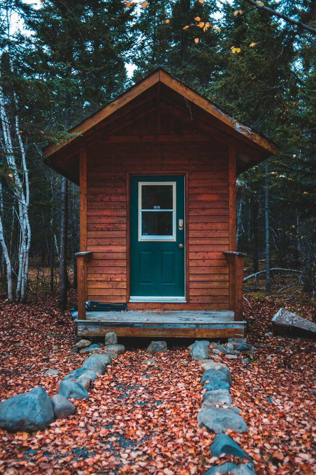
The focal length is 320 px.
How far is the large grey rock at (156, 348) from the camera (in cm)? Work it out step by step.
Endpoints: (147, 348), (167, 348)
Real size ≈ 34.3 cm
Size in the image = 167 − 147 = 20 px
Depth = focal length × real size ÷ size in the image = 320 × 34.3 ÷ 20 = 548.8 cm
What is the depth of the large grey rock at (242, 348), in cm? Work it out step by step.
Endpoints: (234, 347), (249, 347)
Real size ≈ 24.7 cm
Size in the image = 249 − 234 = 15 px
Depth = focal length × real size ÷ size in the image = 320 × 24.7 ÷ 15 = 526.9 cm
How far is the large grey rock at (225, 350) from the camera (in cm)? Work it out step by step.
Endpoints: (216, 349), (232, 351)
Real size ≈ 26.9 cm
Size in the image = √((232 − 216)² + (351 − 349)²) = 16 px
Depth = focal length × real size ÷ size in the image = 320 × 26.9 ÷ 16 = 538.0 cm
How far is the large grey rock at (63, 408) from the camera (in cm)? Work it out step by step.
Endpoints: (56, 394), (56, 419)
Real size ≈ 26.4 cm
Size in the image = 419 − 394 = 25 px
Depth = focal length × real size ÷ size in the image = 320 × 26.4 ÷ 25 = 337.9 cm
